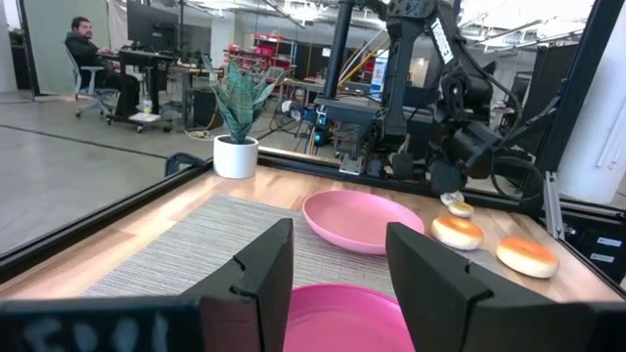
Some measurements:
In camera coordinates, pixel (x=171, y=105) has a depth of 408 cm.
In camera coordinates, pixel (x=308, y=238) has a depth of 49 cm.
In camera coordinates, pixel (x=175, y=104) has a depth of 408 cm.
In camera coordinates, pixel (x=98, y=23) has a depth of 387 cm.
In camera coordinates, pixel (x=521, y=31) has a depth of 357 cm.
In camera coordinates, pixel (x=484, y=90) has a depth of 51 cm.
